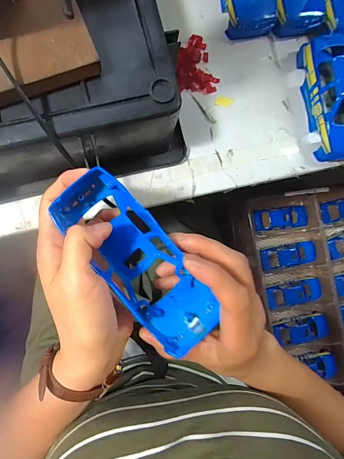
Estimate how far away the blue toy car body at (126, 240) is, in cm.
20.6
